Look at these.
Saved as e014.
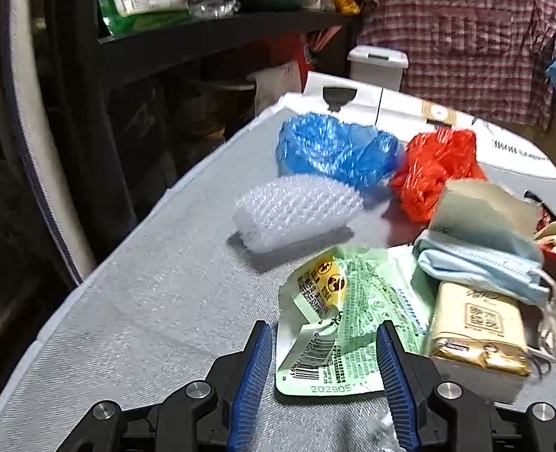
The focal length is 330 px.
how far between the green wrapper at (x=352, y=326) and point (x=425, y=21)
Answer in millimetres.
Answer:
1197 mm.
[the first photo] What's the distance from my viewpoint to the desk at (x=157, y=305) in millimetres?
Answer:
192 mm.
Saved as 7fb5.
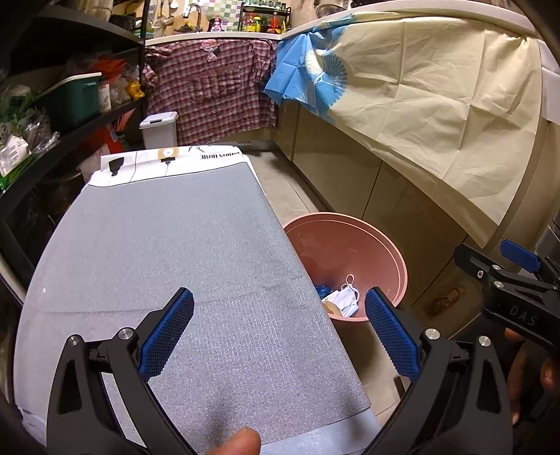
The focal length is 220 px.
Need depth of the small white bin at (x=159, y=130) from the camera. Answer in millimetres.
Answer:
877 mm.
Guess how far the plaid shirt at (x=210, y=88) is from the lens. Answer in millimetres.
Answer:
1003 mm.
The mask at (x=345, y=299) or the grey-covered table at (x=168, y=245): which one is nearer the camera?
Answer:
The grey-covered table.
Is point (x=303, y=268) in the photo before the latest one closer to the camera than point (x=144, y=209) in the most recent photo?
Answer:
Yes.
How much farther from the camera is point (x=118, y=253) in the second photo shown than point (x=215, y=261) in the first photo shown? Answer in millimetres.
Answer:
34 mm.
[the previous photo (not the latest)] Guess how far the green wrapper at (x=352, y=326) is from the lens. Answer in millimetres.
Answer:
158 mm.
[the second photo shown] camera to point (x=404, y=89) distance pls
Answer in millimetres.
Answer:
335 mm.
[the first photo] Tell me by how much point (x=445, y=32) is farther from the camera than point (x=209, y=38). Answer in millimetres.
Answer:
610 mm.
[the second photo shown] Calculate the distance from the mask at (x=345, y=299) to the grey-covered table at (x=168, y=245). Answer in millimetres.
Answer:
388 mm.
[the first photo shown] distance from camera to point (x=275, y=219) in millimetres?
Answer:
214 mm.
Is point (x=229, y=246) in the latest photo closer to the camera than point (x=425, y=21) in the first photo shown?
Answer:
Yes.
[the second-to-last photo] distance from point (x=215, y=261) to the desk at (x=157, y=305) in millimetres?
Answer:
52 mm.
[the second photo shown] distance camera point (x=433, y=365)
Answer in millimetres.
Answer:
46 mm.
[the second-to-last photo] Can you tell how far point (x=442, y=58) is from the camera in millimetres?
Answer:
971 mm.
